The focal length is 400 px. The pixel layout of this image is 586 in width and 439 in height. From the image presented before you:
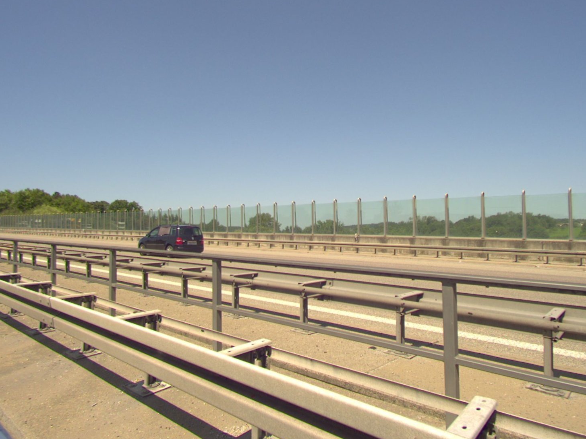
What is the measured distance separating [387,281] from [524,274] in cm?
622

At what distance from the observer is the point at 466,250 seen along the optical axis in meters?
21.2

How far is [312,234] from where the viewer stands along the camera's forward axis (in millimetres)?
29781

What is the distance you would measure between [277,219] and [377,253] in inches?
383

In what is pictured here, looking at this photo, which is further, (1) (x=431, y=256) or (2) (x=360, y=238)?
(2) (x=360, y=238)

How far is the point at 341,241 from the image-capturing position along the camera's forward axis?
27.9 m

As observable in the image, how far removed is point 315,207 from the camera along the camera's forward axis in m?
30.1

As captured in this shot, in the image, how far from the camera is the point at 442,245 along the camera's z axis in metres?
23.2

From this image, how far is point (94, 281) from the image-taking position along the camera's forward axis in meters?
9.58

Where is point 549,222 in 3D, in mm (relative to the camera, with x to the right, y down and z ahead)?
(12754, 126, 19891)

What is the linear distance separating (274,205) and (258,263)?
15.0 metres

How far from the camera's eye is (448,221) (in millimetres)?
23147

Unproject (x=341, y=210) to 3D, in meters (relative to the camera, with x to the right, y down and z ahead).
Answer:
(3.41, -0.61, 28.32)

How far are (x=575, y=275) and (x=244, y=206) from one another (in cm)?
2576

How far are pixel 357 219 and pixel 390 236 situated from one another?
265cm

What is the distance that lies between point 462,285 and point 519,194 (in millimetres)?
12588

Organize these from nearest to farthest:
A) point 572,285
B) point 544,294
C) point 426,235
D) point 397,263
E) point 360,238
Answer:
point 544,294, point 572,285, point 397,263, point 426,235, point 360,238

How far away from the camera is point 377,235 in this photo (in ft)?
85.9

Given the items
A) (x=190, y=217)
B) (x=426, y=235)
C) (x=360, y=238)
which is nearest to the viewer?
(x=426, y=235)

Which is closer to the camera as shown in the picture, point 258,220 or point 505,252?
point 505,252

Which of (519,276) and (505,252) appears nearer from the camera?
(519,276)

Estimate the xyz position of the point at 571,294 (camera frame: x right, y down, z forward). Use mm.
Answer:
(6534, 1716, 9422)

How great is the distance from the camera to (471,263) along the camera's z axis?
2014 centimetres
